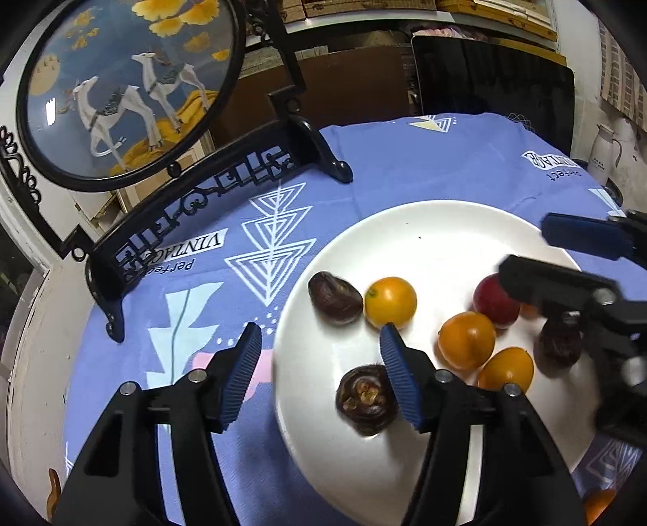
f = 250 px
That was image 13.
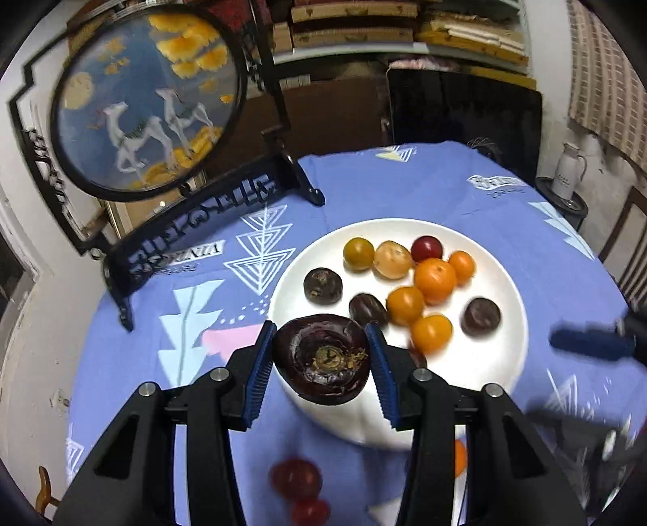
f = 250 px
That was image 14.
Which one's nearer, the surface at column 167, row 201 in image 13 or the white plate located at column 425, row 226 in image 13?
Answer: The white plate located at column 425, row 226 in image 13.
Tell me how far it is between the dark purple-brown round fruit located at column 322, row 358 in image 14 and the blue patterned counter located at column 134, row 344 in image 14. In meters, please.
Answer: 0.320 m.
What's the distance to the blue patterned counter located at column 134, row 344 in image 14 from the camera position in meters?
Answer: 0.266 m.
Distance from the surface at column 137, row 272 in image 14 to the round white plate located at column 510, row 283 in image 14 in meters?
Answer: 0.519 m.
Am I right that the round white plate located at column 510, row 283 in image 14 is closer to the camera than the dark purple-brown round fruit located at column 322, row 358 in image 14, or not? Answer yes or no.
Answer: No.
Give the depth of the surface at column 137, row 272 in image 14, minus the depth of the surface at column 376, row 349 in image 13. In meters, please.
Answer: 0.168 m.
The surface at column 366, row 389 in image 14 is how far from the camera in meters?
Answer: 0.194 m.
